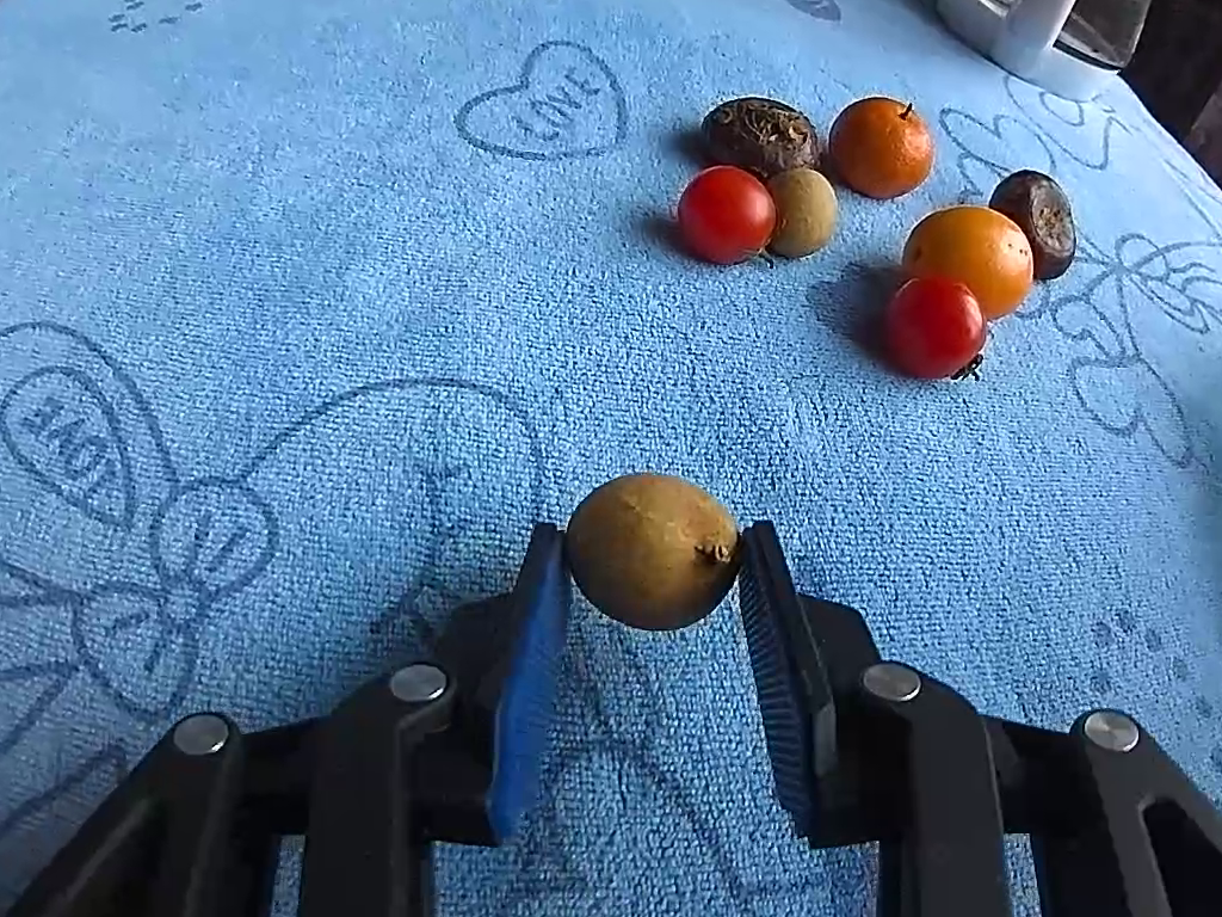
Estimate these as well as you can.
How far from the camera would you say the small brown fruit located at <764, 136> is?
23.5 centimetres
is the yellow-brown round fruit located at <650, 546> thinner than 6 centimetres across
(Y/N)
Y
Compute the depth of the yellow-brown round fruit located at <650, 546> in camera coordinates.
10.9 centimetres
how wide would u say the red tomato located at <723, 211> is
2.8 centimetres
